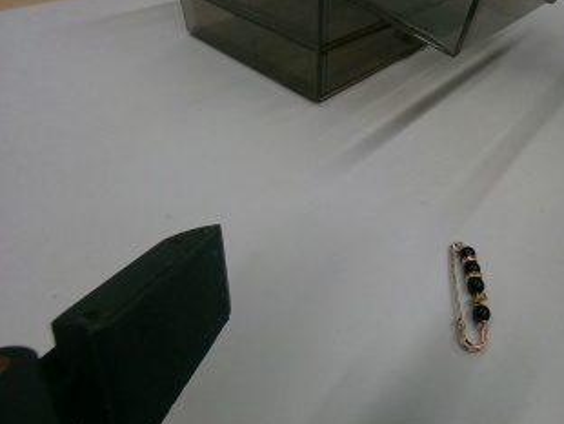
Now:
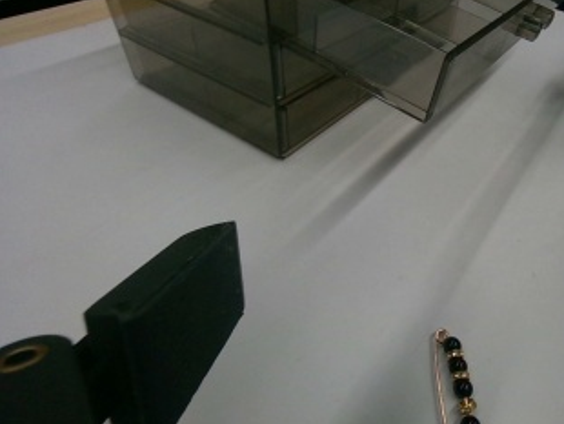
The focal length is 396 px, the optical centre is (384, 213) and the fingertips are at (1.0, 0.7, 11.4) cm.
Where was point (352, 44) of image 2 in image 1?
out of view
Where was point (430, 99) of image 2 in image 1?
[459, 35]
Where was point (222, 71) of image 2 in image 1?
[272, 19]
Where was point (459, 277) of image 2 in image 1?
[476, 205]
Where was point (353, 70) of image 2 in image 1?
[392, 12]
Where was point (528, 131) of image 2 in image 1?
[551, 89]
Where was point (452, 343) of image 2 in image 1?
[467, 251]
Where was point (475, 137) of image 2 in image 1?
[502, 92]
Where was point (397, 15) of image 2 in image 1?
out of view
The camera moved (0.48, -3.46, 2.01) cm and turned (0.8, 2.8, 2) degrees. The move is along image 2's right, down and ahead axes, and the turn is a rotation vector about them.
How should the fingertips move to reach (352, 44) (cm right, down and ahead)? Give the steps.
Same point in image 1: out of view, so can't triangulate
Estimated depth ~ 16.6 cm
Right of the camera = (x - centre x) * depth / focal length = (352 - 384) * 16.6 / 396 = -1.3 cm
Down from the camera = (y - centre y) * depth / focal length = (44 - 213) * 16.6 / 396 = -7.1 cm
Offset = (right, down, depth) - fingertips = (-1.3, -7.1, 16.6) - (1.0, 0.7, 11.4) = (-2.3, -7.8, 5.2) cm
Between the fingers? no
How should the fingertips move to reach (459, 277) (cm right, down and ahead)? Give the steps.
Same point in image 1: (476, 205)
Lens distortion: small
Corrected for the turn = (476, 205) rotated by (-0.8, -2.8, -2) degrees = (456, 208)
Shift in y = 208 - 277 = -69 px
Pixels from centre = 208 - 213 = -5 px
Depth = (focal length * move down - pixels from centre * move ahead) / shift = (396 * (-3.46) - (-5) * 2.01) / (-69) = (-1370.16 - (-10.05)) / (-69) = -1360.11 / (-69) = 19.7 cm
Right of the camera = (x - centre x) * depth / focal length = (459 - 384) * 19.7 / 396 = 3.7 cm
Down from the camera = (y - centre y) * depth / focal length = (277 - 213) * 19.7 / 396 = 3.2 cm
Offset = (right, down, depth) - fingertips = (3.7, 3.2, 19.7) - (1.0, 0.7, 11.4) = (2.7, 2.5, 8.3) cm
Between the fingers? no
